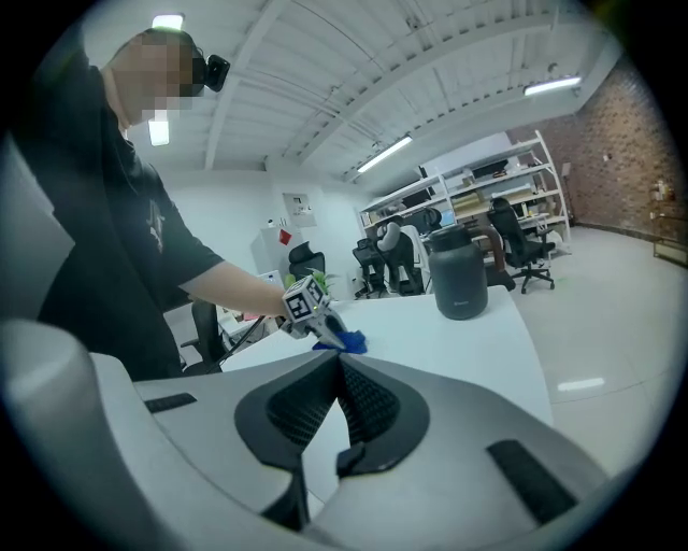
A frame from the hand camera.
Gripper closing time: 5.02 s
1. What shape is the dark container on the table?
It is roughly cylindrical, with a narrower top.
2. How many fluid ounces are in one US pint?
16 fluid ounces
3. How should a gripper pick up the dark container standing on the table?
Grip its sides firmly, keeping it upright
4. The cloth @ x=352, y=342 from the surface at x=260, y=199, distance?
8.2 feet
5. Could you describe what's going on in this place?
A person in a dark T-shirt leans over a white table, using a hand-held device with patterned markers near a piece of blue material. Behind them is a bright workspace with office chairs, white shelving and a brick wall. The jaws of a grey gripper fill the foreground.
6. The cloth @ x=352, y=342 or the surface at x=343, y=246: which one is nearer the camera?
the cloth @ x=352, y=342
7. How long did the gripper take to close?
5.02 s
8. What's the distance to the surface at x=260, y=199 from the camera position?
7.1 feet
